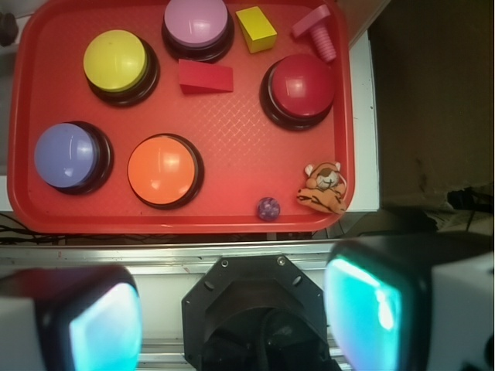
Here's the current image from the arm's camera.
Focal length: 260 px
- What's the orange button near 162,170's width, in centimetres? Tell me briefly.
- That'd be about 7.9cm.
- I'd like to know the distance between the orange button near 162,170 and the red tray near 233,123. In centimetres, please. Tell me briefly.
- 10.3cm
- Please give distance of the orange tiger toy near 322,188 from the purple button near 66,155. In centimetres, please. Tell me briefly.
- roughly 28.3cm
